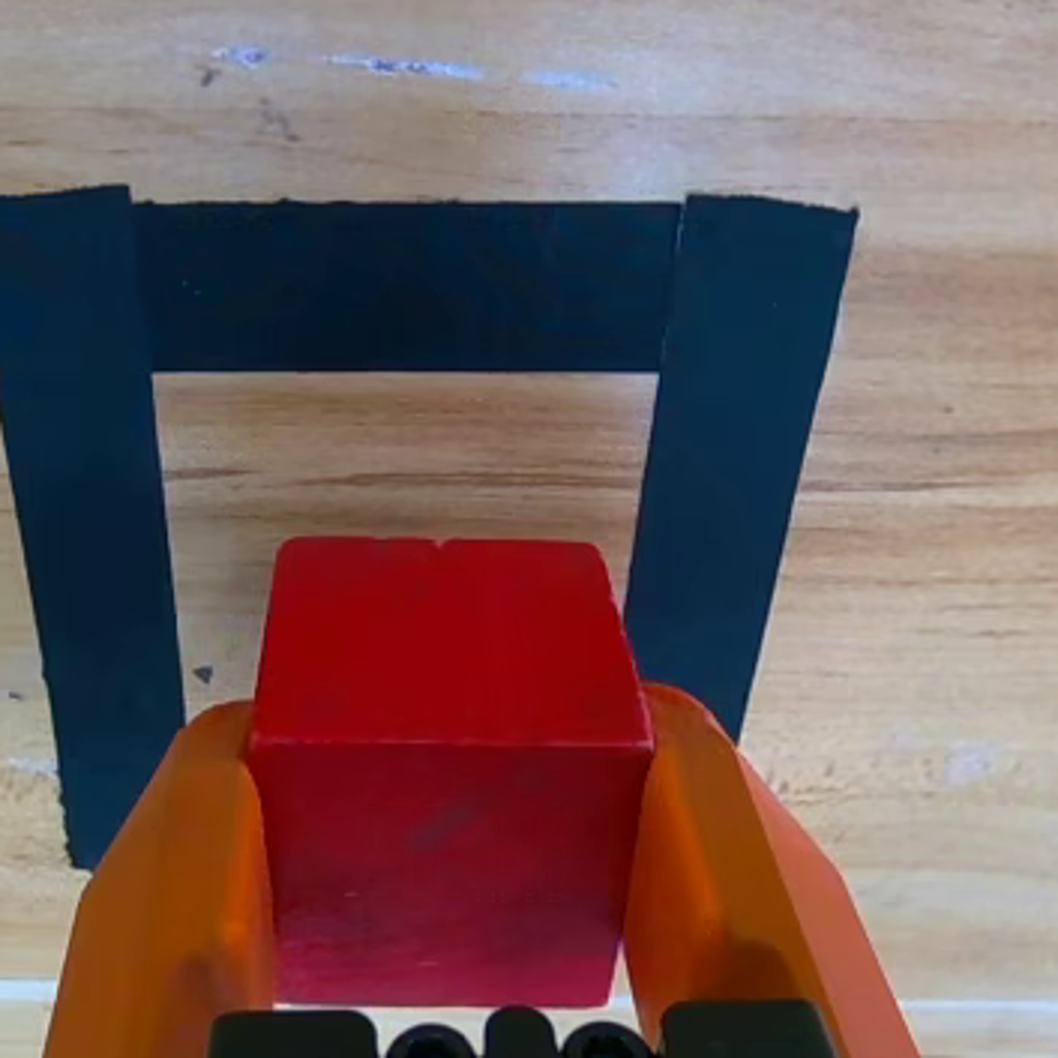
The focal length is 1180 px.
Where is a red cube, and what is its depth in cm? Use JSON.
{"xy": [451, 744], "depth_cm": 11.4}
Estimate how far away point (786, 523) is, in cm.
15.4
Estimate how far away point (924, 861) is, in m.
0.186
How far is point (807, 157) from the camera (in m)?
0.130
